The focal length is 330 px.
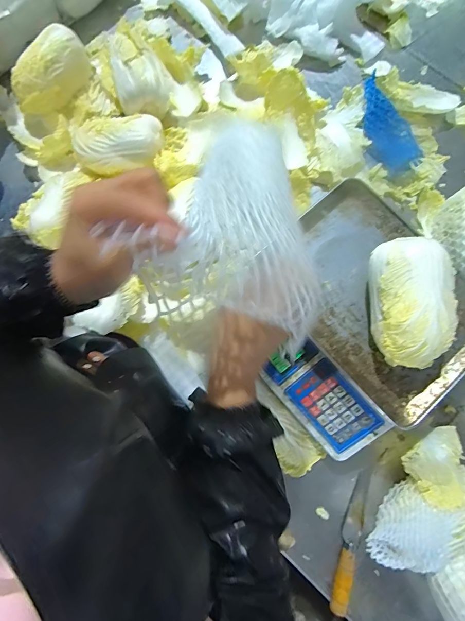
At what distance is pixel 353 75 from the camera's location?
2.375ft

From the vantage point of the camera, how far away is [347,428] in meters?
0.515

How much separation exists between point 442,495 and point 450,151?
63.9 cm

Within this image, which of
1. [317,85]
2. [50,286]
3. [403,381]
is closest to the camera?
[50,286]

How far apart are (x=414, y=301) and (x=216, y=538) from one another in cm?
34.4

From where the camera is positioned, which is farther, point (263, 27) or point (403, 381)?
point (263, 27)

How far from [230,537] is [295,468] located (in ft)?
1.013

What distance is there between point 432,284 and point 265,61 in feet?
1.731

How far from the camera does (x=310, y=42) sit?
2.299ft

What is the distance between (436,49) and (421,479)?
2.883 ft

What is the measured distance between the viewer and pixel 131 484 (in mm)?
207

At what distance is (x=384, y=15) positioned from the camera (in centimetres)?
74.5

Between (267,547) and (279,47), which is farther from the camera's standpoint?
(279,47)

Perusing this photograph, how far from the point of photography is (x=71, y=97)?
69.5 centimetres

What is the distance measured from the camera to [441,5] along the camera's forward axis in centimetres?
76.0

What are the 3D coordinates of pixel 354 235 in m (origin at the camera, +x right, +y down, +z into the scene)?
(0.196, -0.120, 0.539)

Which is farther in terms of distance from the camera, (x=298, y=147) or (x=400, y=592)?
(x=298, y=147)

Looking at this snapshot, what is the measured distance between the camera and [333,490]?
551 mm

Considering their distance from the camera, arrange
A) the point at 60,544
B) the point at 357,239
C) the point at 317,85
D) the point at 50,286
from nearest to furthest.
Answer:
the point at 60,544 < the point at 50,286 < the point at 357,239 < the point at 317,85

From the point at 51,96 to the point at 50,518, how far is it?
77.6 cm

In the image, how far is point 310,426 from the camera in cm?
53.5

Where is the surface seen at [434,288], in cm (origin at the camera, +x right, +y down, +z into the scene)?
(25.3, -2.8, 41.9)

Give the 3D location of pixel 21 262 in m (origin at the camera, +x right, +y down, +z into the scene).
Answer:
(-0.157, -0.036, 0.249)
